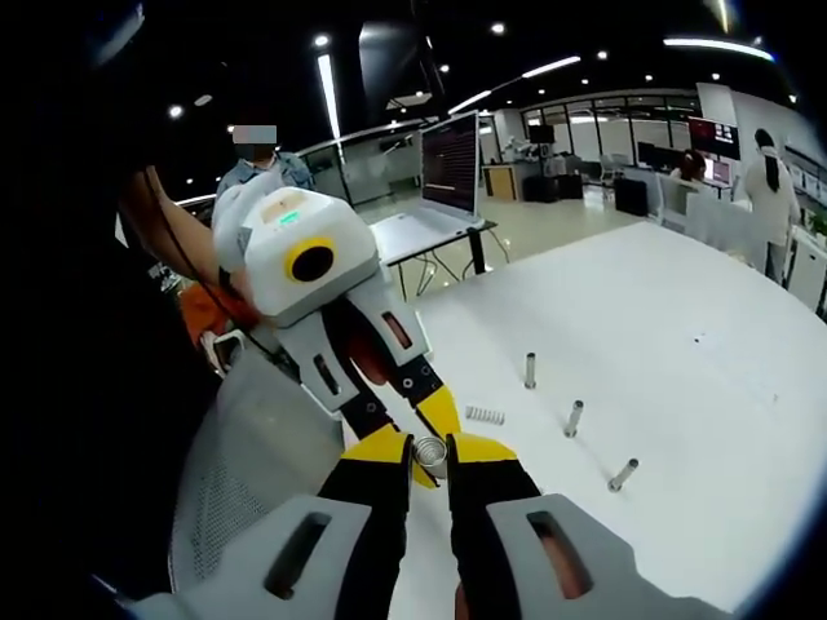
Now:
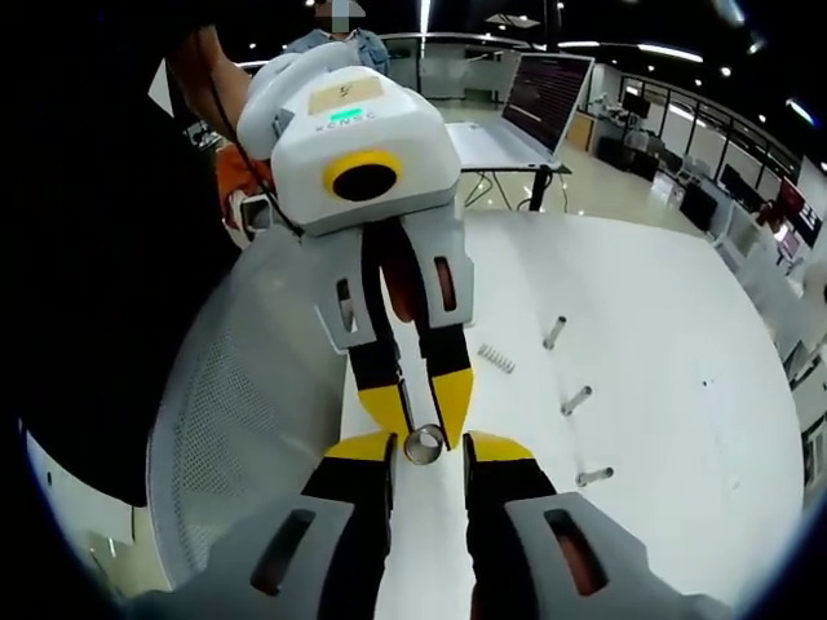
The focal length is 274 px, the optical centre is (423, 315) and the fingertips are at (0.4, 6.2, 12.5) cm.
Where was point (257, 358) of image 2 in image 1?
[259, 473]
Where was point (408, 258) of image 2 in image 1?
[363, 324]
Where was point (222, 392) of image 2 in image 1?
[233, 506]
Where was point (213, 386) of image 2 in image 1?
[223, 502]
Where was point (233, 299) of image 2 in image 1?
[223, 421]
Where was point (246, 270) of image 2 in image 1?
[230, 392]
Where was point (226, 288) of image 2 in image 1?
[215, 412]
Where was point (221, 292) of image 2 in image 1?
[211, 417]
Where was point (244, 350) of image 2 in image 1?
[245, 467]
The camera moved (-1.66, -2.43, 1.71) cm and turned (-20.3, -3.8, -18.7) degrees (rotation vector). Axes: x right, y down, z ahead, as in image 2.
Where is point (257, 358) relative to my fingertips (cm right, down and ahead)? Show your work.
Match in image 1: (259, 473)
Lens distortion: too large to triangulate
Estimated depth ≈ 25.5 cm
Right of the camera ≈ -17.9 cm
Down from the camera ≈ 4.6 cm
From the fingertips = (right, down, depth) - fingertips = (-17.9, 4.6, 25.5) - (0.4, 6.2, 12.5) = (-18.3, -1.6, 13.0) cm
Between the fingers? no
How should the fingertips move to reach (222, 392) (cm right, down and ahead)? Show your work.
Match in image 1: (233, 506)
Lens distortion: too large to triangulate
Estimated depth ≈ 21.1 cm
Right of the camera ≈ -19.9 cm
Down from the camera ≈ 7.6 cm
From the fingertips = (right, down, depth) - fingertips = (-19.9, 7.6, 21.1) - (0.4, 6.2, 12.5) = (-20.3, 1.4, 8.6) cm
Between the fingers? no
